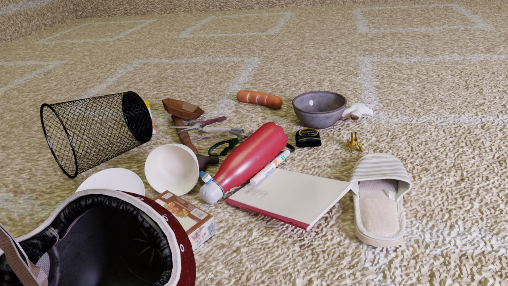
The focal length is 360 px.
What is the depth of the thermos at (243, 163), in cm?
79.1
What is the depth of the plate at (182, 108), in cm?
109.3
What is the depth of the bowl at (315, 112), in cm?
99.4
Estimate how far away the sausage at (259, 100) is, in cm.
114.8
